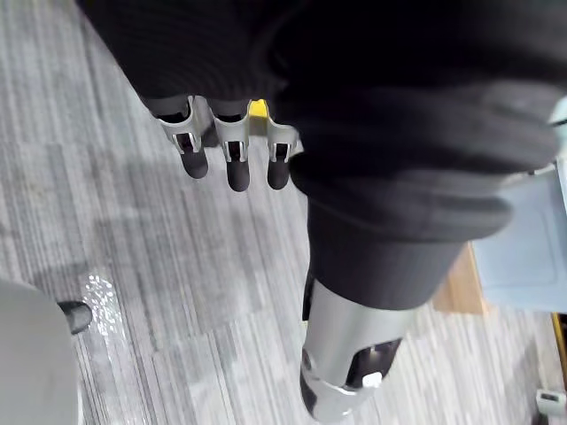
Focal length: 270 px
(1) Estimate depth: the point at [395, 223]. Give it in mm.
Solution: 56 mm
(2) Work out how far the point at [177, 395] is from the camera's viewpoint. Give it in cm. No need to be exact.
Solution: 56 cm
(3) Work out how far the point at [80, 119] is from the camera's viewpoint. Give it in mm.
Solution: 546 mm
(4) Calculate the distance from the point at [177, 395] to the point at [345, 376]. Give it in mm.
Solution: 620 mm
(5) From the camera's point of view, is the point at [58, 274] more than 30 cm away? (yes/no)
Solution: yes
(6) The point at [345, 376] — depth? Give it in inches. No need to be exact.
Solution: 3 in
